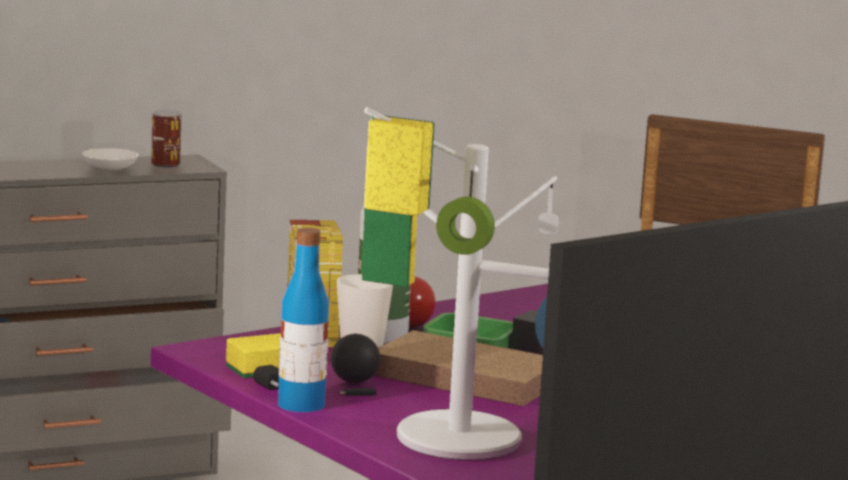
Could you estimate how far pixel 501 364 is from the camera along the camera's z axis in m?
2.694

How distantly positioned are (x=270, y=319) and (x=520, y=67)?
37.91 inches

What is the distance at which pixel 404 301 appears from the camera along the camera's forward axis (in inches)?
112.32

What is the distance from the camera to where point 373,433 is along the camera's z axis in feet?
8.186

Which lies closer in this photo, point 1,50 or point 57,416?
point 57,416

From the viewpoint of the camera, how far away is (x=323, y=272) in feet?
9.223

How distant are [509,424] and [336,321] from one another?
40.9 cm

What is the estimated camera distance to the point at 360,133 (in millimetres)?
5318

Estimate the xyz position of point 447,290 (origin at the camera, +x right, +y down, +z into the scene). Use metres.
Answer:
(0.065, 0.139, 5.542)

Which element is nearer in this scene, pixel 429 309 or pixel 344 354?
pixel 344 354

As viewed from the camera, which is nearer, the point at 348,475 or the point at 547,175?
the point at 348,475

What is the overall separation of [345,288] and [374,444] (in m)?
0.350

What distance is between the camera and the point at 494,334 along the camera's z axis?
9.570ft

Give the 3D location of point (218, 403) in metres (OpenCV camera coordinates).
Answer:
(-0.459, 0.365, 4.498)

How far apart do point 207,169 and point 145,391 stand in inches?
20.53

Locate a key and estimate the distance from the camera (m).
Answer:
(548, 218), 2.546 m

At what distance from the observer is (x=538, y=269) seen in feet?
7.877

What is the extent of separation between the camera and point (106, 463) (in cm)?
456.2
